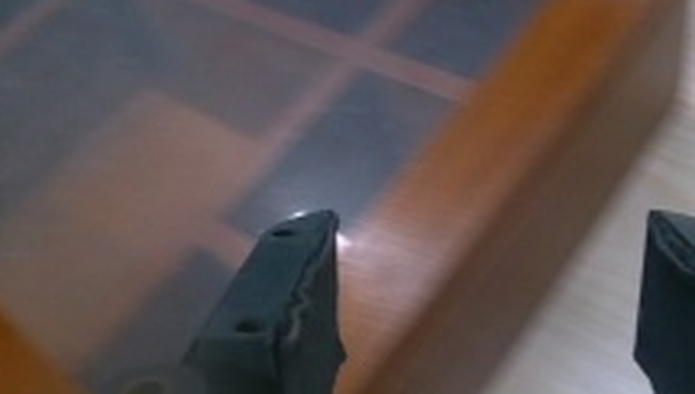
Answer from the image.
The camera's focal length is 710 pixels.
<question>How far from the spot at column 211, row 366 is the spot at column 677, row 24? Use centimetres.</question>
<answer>Approximately 17.9 centimeters</answer>
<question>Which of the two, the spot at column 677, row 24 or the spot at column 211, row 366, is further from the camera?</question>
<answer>The spot at column 677, row 24</answer>
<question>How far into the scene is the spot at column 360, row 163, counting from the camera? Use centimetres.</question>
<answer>Approximately 17.9 centimeters</answer>
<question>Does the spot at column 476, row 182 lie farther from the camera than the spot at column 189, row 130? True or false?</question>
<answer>False</answer>
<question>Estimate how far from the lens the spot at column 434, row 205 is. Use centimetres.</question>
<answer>Approximately 15.8 centimeters</answer>
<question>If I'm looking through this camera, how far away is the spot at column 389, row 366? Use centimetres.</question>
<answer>Approximately 14.4 centimeters</answer>
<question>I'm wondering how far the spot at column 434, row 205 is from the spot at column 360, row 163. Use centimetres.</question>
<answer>Approximately 2.9 centimeters</answer>
